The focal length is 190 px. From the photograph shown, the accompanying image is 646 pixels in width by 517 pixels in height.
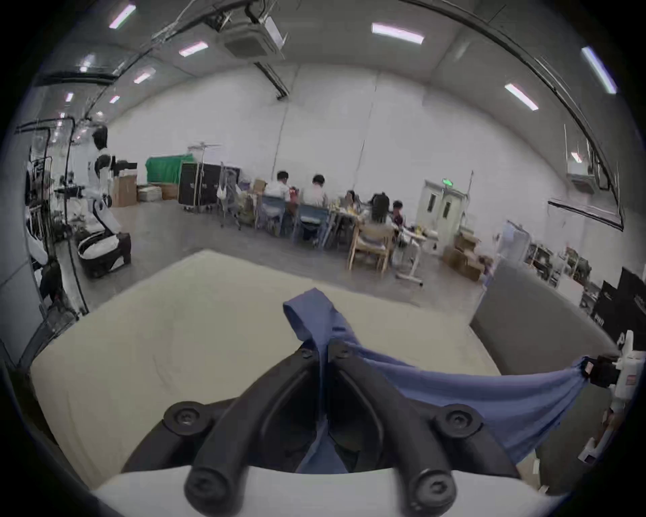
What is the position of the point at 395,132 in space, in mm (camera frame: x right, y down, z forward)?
(2114, -3710, 4533)

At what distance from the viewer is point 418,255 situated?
282.9cm

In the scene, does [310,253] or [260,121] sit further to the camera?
[260,121]

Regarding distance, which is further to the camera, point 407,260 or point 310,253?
point 407,260

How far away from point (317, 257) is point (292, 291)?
2003mm

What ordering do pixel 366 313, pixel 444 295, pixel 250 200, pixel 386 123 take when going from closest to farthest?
1. pixel 366 313
2. pixel 444 295
3. pixel 250 200
4. pixel 386 123

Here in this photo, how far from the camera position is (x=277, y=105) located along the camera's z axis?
466.9 centimetres

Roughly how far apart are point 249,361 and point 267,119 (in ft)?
21.731

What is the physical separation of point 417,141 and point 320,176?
3.828 meters

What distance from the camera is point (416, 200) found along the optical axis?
16.766ft

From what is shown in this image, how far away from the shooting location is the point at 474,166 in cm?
436.9

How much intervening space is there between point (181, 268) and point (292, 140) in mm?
5477

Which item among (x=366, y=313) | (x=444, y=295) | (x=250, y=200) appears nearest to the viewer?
(x=366, y=313)

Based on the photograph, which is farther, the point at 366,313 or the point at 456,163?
the point at 456,163

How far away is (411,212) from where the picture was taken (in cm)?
526.3

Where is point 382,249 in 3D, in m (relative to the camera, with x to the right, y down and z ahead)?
(0.884, -0.141, 2.744)

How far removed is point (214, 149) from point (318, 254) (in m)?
5.771

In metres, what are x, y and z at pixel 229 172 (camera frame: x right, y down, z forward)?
(-1.737, -1.617, 3.051)

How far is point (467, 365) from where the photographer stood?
0.663m

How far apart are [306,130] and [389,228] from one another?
14.356 feet

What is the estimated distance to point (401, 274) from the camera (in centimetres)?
296.3

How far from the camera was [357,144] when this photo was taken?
15.896 feet

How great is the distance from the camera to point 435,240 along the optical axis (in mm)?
2707
